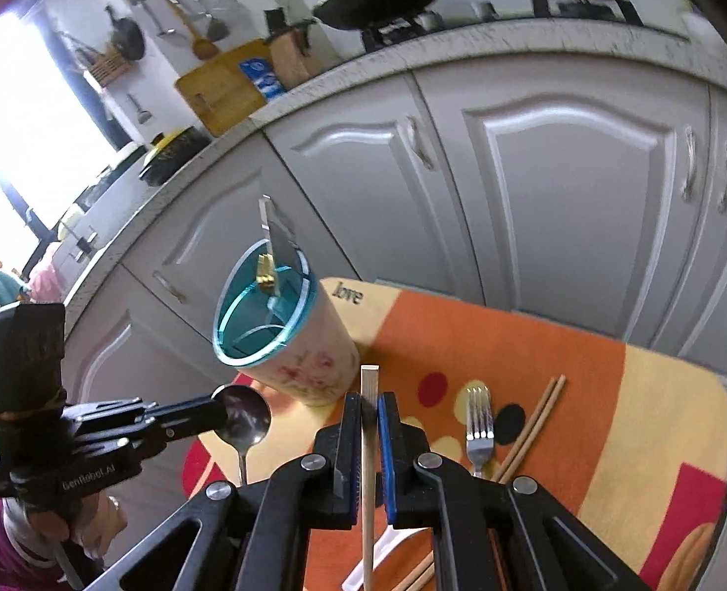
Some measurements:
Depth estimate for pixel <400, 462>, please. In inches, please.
2.9 in.
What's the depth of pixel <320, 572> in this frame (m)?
0.184 m.
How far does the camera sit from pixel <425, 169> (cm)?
52.7 cm.
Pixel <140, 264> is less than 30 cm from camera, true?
No.
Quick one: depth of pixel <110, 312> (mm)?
491 mm.
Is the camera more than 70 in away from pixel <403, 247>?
No.
